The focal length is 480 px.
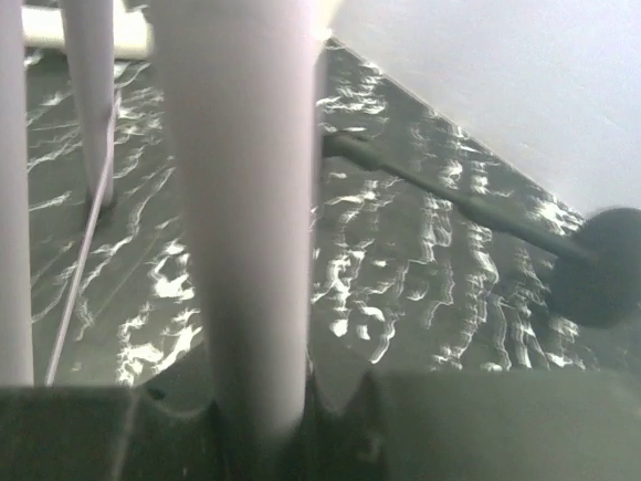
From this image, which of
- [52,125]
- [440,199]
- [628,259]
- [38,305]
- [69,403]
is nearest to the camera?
[69,403]

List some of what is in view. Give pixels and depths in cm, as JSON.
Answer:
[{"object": "small black microphone", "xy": [612, 263], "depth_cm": 43.2}]

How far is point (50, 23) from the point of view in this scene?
33.8 centimetres

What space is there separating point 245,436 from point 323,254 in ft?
0.999

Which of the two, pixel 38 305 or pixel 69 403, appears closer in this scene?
pixel 69 403

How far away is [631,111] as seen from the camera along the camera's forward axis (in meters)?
0.501

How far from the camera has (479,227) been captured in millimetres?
492

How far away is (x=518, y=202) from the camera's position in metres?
0.554

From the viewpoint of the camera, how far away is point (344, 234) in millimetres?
398

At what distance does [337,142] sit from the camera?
0.457 m

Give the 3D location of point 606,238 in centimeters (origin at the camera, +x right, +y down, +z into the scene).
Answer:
(25.8, -0.2, 45.4)

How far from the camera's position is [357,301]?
0.367 meters

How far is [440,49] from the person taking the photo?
0.536 m

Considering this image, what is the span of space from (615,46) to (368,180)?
0.878ft

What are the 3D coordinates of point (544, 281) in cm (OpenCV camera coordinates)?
(22.0, 4.1, 49.2)

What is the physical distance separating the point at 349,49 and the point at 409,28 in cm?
7.3

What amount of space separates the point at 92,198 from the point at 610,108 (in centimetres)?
49.8

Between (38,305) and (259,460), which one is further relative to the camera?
(38,305)
